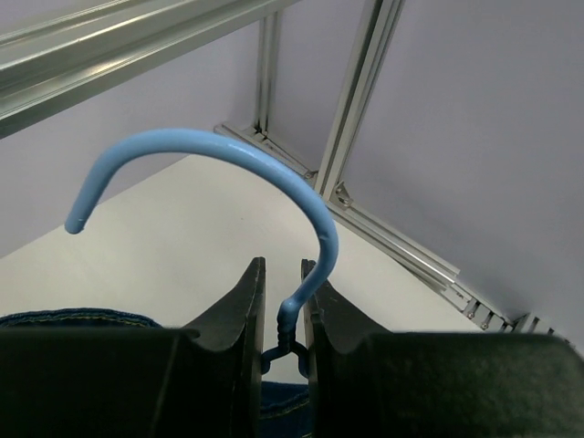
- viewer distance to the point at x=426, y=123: 22.9 inches
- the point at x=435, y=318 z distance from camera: 25.7 inches
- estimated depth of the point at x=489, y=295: 27.8 inches
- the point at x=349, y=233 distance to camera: 29.1 inches
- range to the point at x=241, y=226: 28.1 inches
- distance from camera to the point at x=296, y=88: 30.5 inches
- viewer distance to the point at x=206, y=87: 28.2 inches
